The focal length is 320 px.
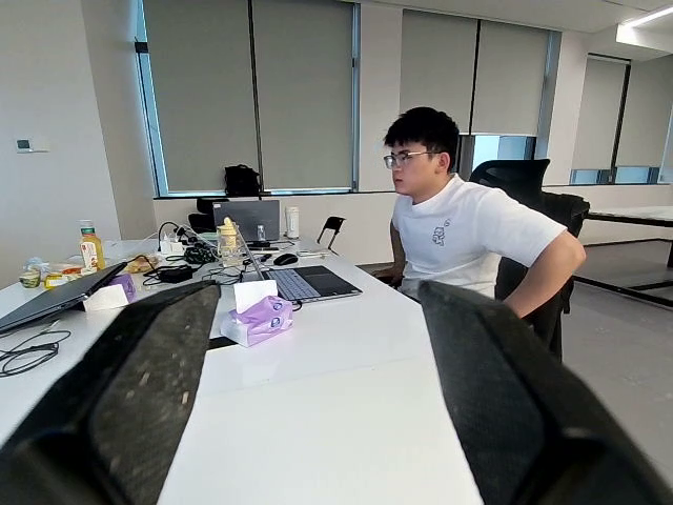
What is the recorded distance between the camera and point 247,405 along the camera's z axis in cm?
43.5

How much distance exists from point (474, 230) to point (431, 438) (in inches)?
25.84

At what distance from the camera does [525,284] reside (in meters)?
0.787

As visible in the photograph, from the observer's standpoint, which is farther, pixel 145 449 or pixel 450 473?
pixel 450 473

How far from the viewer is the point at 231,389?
0.471m

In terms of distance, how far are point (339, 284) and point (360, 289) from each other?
0.065 meters

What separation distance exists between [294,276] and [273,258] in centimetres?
26.5

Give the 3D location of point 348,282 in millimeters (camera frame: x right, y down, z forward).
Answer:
(64, 36, 952)

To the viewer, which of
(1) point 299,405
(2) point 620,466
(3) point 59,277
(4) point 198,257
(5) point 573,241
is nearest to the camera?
(2) point 620,466

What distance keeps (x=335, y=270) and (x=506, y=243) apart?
0.505 meters

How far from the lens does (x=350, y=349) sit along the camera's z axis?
22.50 inches

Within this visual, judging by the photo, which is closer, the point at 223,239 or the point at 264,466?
the point at 264,466

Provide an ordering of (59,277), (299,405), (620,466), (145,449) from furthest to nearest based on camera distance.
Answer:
(59,277)
(299,405)
(145,449)
(620,466)

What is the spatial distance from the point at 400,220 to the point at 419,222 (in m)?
0.088

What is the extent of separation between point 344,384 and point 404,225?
68.3 cm

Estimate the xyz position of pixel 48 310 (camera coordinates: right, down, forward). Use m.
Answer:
(-0.595, 0.087, 0.682)

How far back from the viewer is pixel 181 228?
1.399 metres

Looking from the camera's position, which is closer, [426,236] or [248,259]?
[426,236]

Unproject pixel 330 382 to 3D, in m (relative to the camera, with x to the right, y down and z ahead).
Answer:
(0.006, 0.169, 0.481)

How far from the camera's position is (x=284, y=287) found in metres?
0.892

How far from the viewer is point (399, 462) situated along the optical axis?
33.9cm

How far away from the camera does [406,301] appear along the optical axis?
81.0cm

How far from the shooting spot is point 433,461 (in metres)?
0.339
